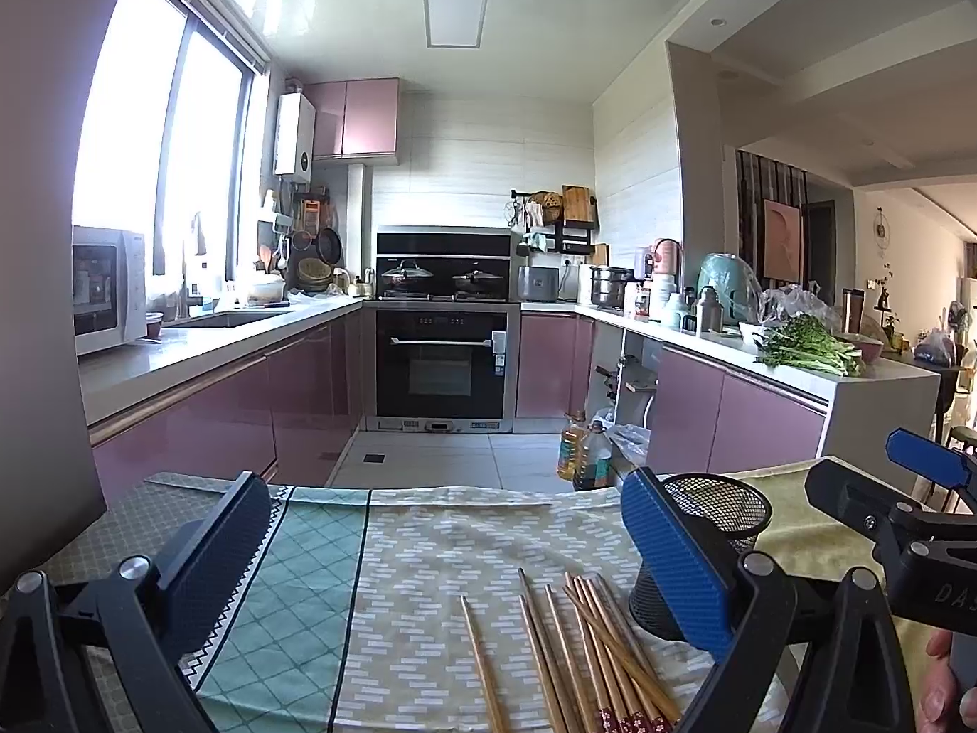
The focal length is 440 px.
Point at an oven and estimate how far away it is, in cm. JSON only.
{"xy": [442, 363], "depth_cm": 251.2}
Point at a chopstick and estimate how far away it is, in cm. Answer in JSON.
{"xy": [498, 723], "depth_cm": 17.2}
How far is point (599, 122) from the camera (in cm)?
261.7
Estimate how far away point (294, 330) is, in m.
1.339
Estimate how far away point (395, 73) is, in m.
2.390
